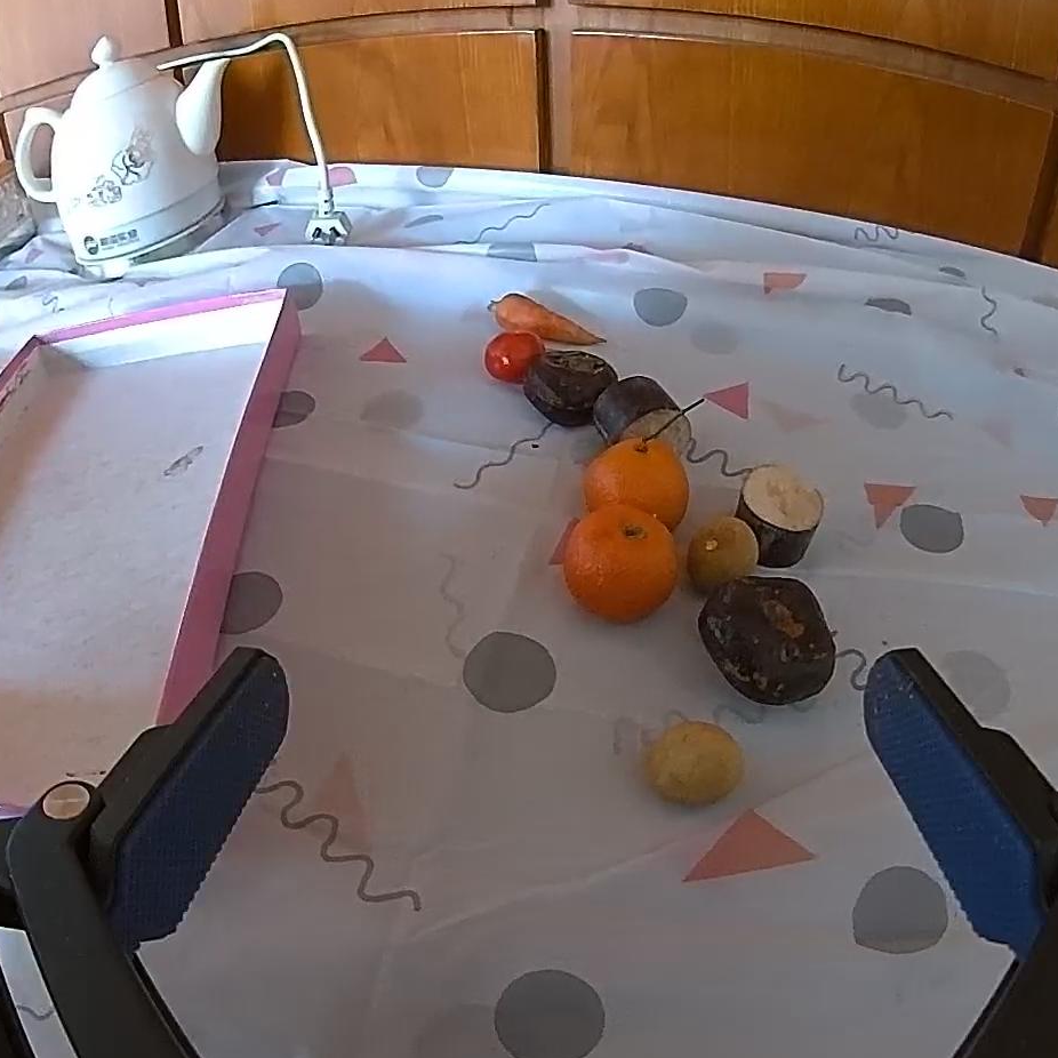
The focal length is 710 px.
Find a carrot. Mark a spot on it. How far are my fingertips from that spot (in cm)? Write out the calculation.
Where the fingertips would meet: pixel (579, 636), depth ≈ 12.9 cm
Carrot: pixel (517, 313), depth ≈ 38.2 cm
Ahead = object depth − fingertip depth = 38.2 − 12.9 = 25.3 cm
Right of the fingertips ≈ -3.2 cm
Down from the fingertips ≈ -10.7 cm
Total distance = √(ahead² + right² + down²) = √(25.3² + (-3.2)² + (-10.7)²) = 27.7 cm
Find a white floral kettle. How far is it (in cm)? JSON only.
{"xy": [135, 184], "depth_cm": 45.1}
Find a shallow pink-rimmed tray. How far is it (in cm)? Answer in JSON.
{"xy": [65, 551], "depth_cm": 24.7}
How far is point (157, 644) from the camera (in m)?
0.214
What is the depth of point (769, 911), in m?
0.156
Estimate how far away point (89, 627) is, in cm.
21.7
